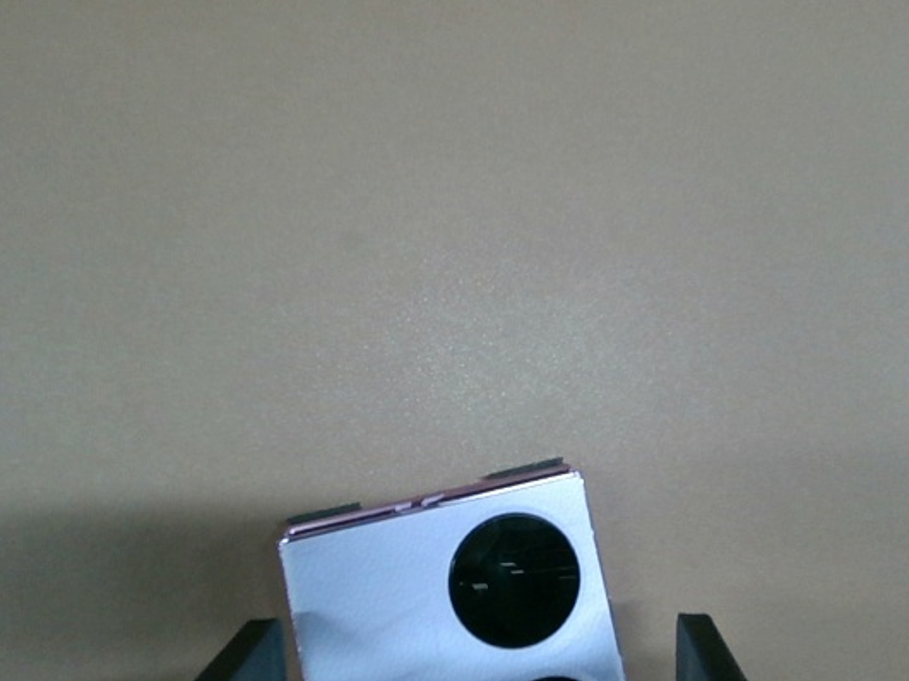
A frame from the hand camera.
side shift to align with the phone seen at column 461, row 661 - 0.4 cm to the left
